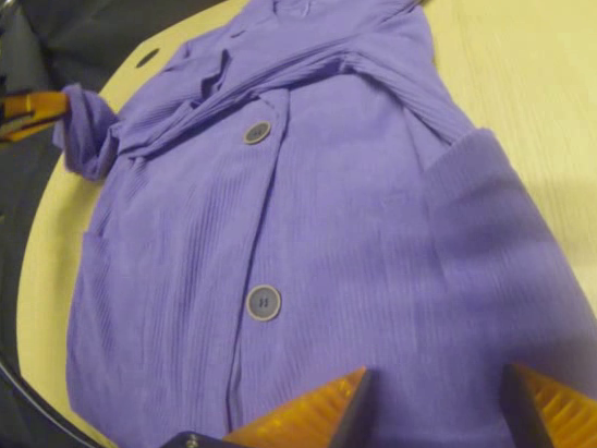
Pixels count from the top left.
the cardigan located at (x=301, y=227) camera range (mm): 189
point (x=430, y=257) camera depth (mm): 146
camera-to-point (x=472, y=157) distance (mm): 123
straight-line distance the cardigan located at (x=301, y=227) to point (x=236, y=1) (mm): 585
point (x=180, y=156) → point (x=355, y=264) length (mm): 189
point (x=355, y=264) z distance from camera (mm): 163
